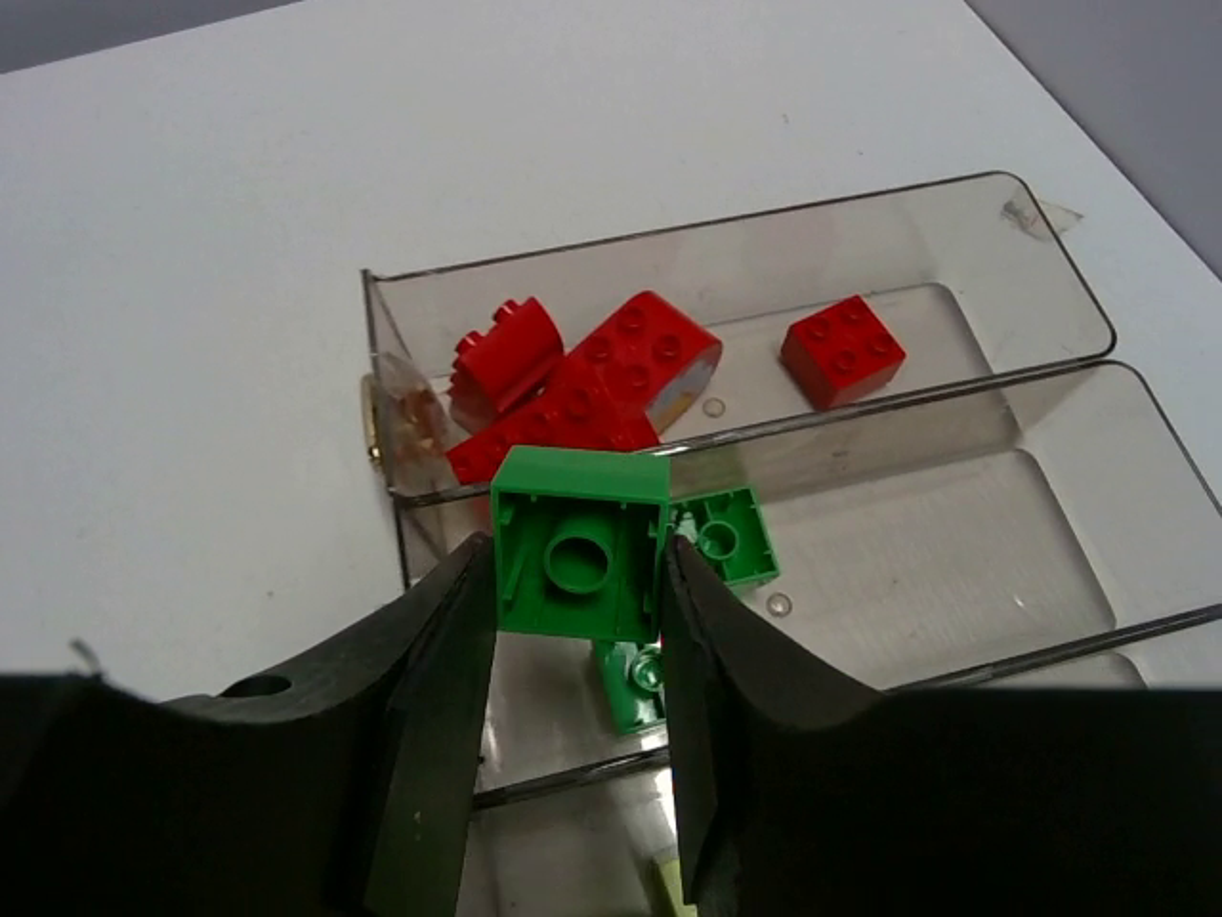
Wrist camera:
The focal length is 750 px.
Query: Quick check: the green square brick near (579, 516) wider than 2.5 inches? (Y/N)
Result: N.
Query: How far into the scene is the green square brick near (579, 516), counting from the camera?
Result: Around 5.3 inches.
